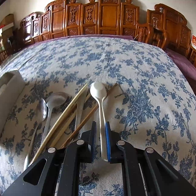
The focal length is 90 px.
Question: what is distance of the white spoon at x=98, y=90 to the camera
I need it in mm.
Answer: 164 mm.

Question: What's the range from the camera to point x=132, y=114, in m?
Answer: I'd say 0.148 m.

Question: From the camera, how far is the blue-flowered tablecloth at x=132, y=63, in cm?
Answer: The camera is 25.5 cm from the blue-flowered tablecloth at x=132, y=63.

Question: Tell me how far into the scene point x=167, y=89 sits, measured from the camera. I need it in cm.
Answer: Maybe 18.6 cm.

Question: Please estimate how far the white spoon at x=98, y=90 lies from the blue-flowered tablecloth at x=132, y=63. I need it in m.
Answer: roughly 0.164 m

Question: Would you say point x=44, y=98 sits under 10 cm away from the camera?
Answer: nope

